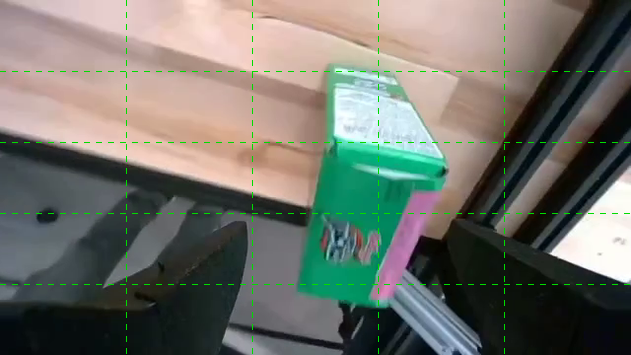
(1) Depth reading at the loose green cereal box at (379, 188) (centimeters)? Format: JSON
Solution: {"value_cm": 10.6}
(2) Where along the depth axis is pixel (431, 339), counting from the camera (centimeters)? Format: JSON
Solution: {"value_cm": 21.1}
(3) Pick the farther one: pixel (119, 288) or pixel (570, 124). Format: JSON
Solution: {"value": "pixel (570, 124)"}
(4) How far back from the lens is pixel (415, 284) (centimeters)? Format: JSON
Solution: {"value_cm": 22.7}
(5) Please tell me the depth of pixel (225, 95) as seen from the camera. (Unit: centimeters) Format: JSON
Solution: {"value_cm": 21.5}
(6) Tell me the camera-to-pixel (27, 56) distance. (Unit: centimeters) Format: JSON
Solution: {"value_cm": 20.5}
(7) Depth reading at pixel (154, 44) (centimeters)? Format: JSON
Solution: {"value_cm": 19.9}
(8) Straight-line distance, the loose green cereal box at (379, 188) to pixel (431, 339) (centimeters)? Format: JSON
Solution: {"value_cm": 15.7}
